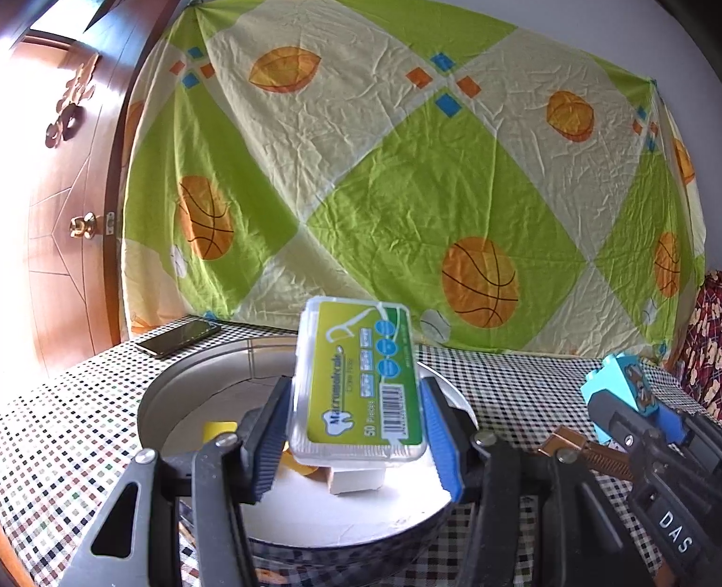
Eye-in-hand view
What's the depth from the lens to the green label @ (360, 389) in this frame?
10.6 cm, roughly.

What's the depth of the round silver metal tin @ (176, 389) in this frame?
22.3 cm, roughly.

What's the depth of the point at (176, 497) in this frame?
5.6 cm, roughly.

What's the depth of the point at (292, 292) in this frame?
51.2 cm, roughly.

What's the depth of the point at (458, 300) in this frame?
48.1 cm, roughly.

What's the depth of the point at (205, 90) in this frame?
42.7 cm, roughly.

